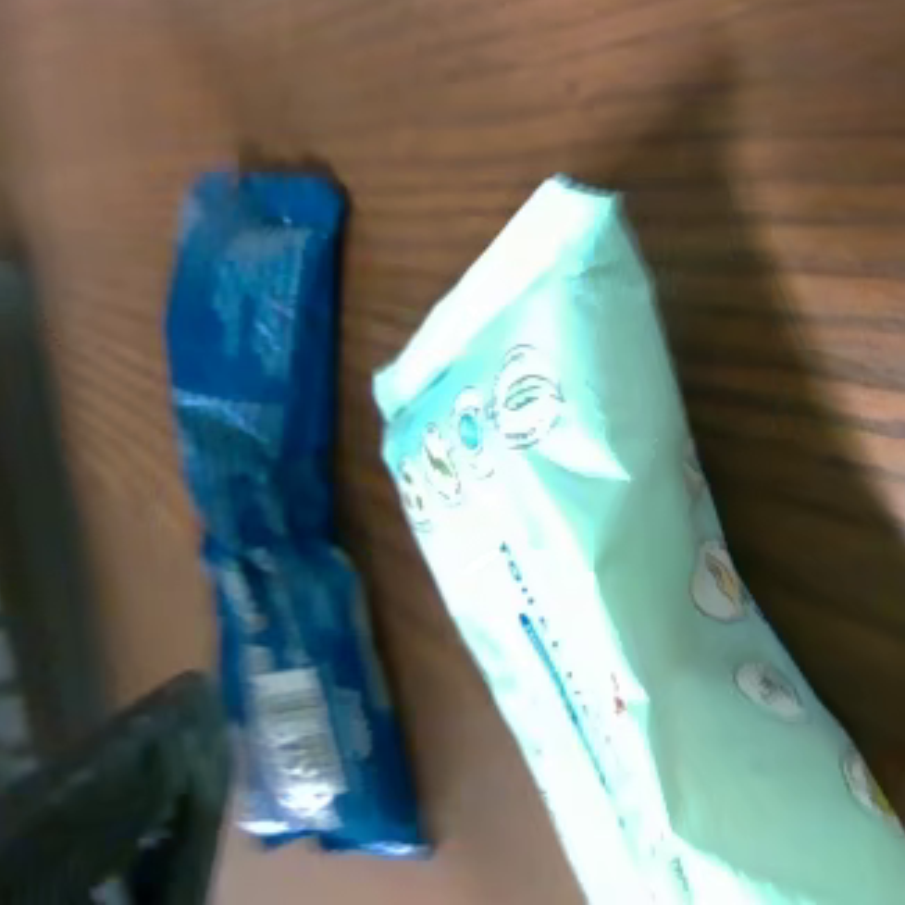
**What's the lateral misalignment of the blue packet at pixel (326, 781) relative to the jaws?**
6.6 cm to the left

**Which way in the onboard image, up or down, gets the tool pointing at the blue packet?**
down

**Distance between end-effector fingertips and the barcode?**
about 15.3 cm

